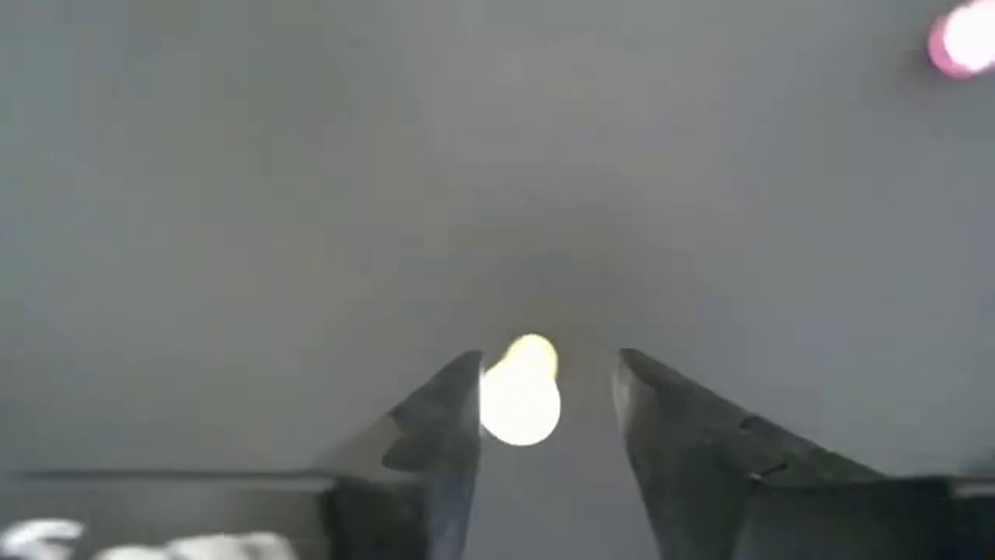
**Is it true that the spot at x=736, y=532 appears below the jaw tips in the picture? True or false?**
True

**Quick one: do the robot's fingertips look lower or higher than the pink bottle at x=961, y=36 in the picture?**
Lower

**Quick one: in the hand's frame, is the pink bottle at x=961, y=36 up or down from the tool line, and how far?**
0.075 m up

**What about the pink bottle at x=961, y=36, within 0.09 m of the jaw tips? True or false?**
False

